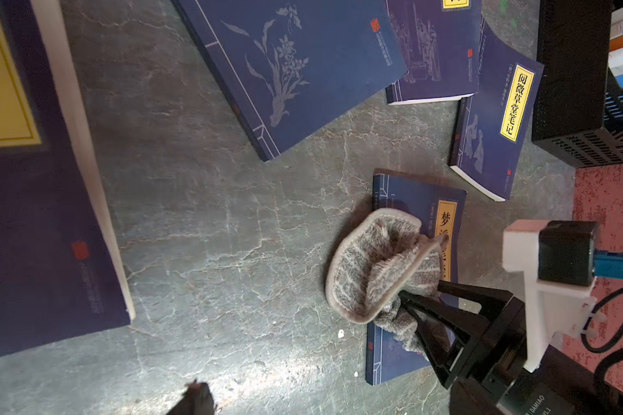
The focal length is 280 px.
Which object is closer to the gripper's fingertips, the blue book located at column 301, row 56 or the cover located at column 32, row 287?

The cover.

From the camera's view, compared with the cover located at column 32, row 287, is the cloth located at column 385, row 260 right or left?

Right.

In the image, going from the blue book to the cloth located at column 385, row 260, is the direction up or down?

Down.

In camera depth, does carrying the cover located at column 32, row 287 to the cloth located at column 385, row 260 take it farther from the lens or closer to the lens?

Farther.

